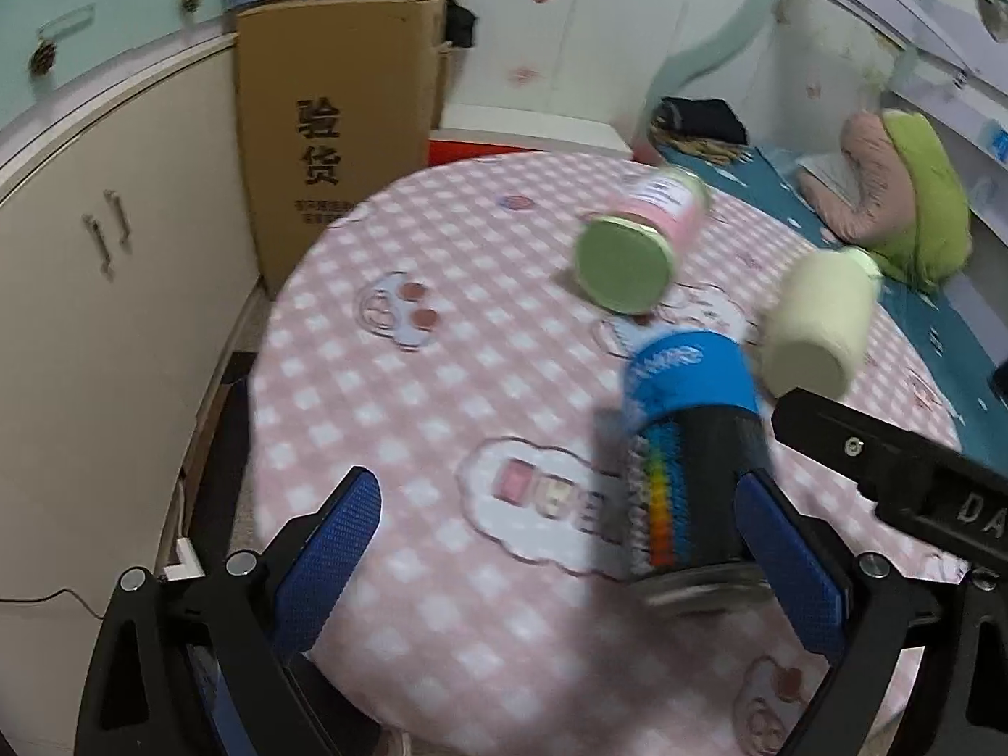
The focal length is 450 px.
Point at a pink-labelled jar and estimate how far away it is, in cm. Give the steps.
Pixel: (628, 250)
Endpoints: (607, 212), (678, 260)
Size in the image = √((678 − 607)² + (260 − 212)²) = 86 px
Actual size ≈ 5.2 cm
Depth = focal length × actual size / size in the image = 450 × 5.2 / 86 = 27.2 cm
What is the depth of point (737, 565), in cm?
11.9
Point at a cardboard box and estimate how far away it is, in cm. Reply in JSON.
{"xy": [335, 77], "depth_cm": 73.5}
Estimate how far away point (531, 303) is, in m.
0.281
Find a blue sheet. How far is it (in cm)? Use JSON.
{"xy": [935, 329], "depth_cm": 105.0}
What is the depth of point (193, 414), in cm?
75.9
